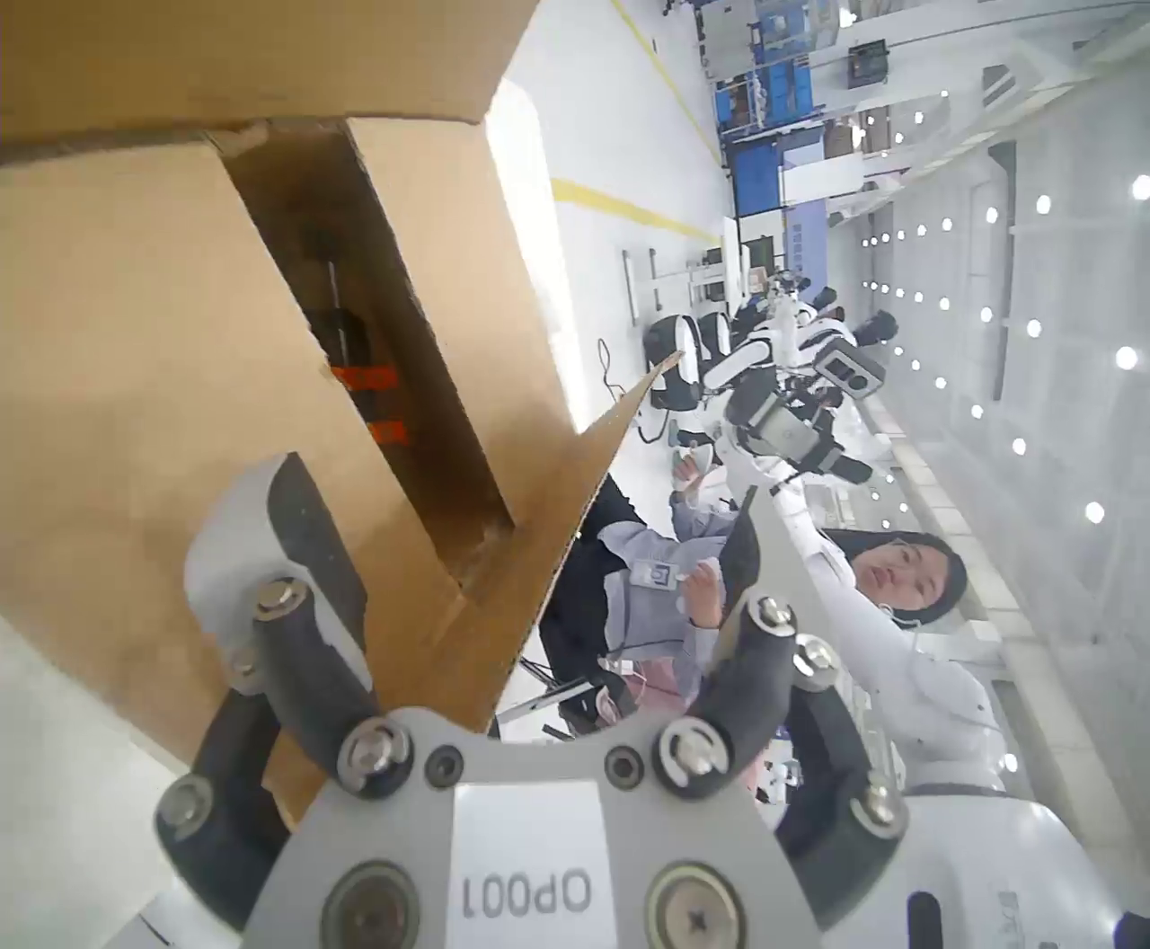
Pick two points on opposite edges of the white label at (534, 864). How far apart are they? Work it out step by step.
Actual span: about 1.9 cm
Endpoints: (451, 864), (608, 864)
Span in pixels = 608 - 451 = 157 px
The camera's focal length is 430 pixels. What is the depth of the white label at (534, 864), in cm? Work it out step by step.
Depth = focal length * actual span / span in pixels = 430 * 1.9 / 157 = 5.2 cm
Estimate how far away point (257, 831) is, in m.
0.065
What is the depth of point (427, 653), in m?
0.215
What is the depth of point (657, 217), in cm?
359.2
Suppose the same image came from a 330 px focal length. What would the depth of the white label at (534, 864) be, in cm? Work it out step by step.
Depth = focal length * actual span / span in pixels = 330 * 1.9 / 157 = 4.0 cm
